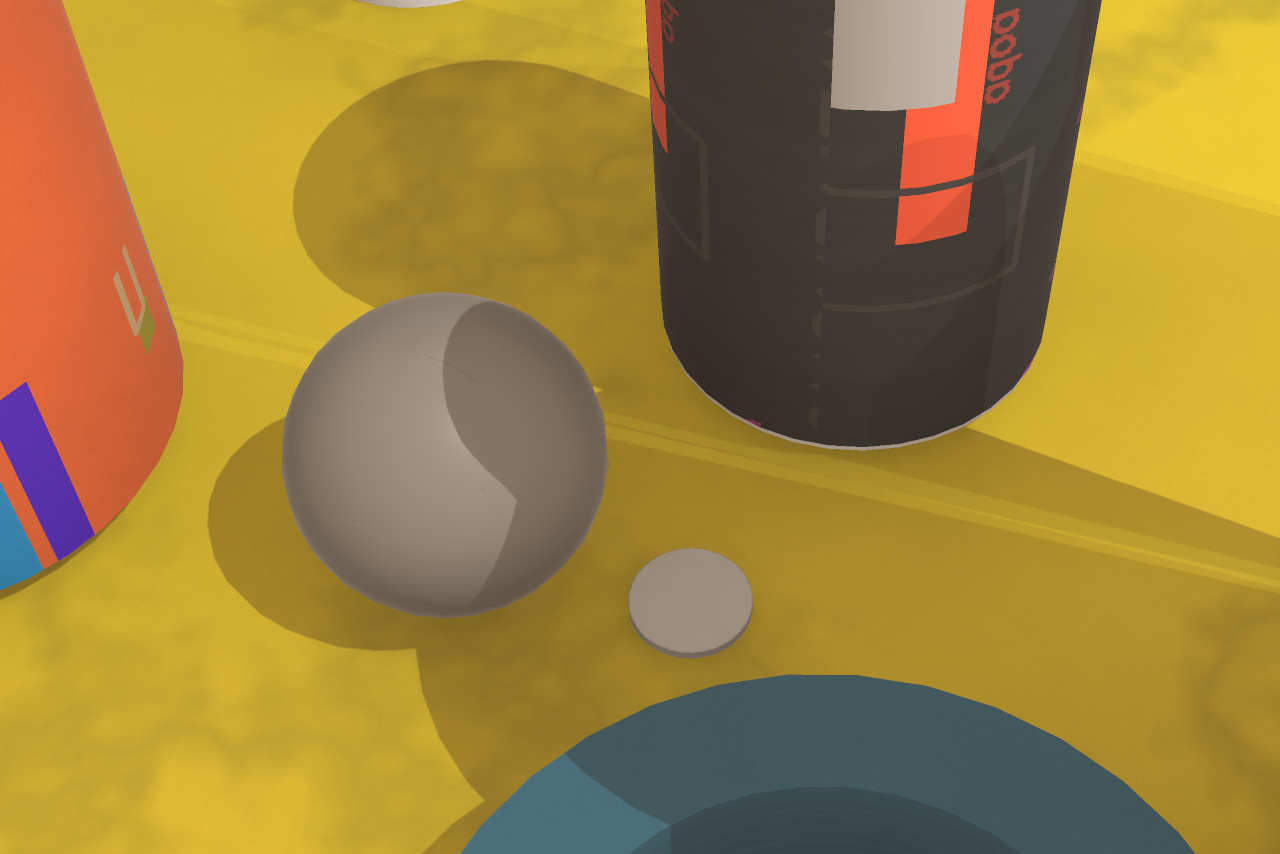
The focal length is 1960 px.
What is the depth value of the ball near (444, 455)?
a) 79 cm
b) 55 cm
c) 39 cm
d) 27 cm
d)
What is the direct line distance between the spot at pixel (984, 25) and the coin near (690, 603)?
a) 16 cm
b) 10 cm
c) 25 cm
b)
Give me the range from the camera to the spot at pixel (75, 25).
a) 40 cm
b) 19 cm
a)
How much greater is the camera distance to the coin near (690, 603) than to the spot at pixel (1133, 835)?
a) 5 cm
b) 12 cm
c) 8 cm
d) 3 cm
a)
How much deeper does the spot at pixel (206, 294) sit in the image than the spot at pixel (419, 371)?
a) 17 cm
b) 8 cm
b)
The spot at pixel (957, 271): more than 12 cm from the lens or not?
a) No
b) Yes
b)
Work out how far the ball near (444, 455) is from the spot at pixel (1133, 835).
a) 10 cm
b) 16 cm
a)
